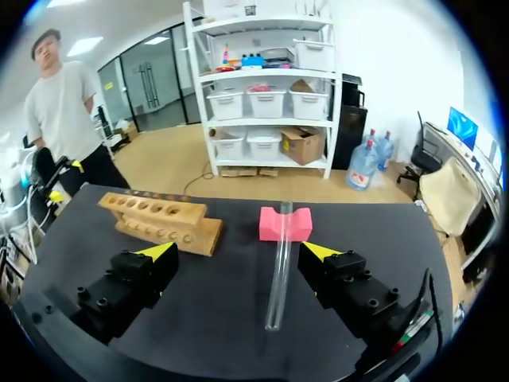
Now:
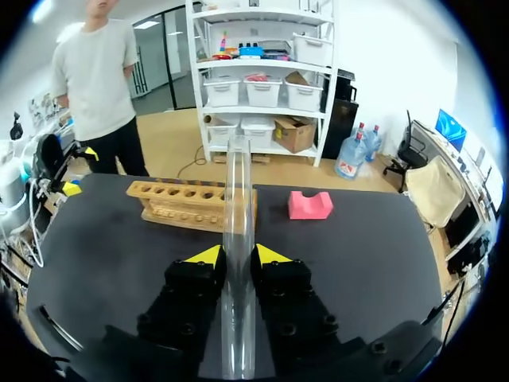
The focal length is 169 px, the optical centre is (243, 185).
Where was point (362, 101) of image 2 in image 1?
[370, 107]
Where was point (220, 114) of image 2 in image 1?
[226, 128]
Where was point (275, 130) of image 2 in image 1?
[282, 141]
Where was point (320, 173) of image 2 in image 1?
[330, 185]
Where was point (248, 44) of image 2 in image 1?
[251, 54]
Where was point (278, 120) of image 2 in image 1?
[284, 131]
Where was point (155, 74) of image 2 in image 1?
[167, 89]
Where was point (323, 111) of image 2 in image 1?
[330, 119]
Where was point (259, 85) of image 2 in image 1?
[262, 95]
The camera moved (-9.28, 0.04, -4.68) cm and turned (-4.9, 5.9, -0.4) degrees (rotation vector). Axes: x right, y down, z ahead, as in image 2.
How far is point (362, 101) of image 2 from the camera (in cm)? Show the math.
In image 1: (370, 107)
Lens distortion: too large to triangulate
Estimated depth ≈ 144.8 cm
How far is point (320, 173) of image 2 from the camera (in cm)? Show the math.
In image 1: (330, 185)
Lens distortion: too large to triangulate
Estimated depth ≈ 155.8 cm
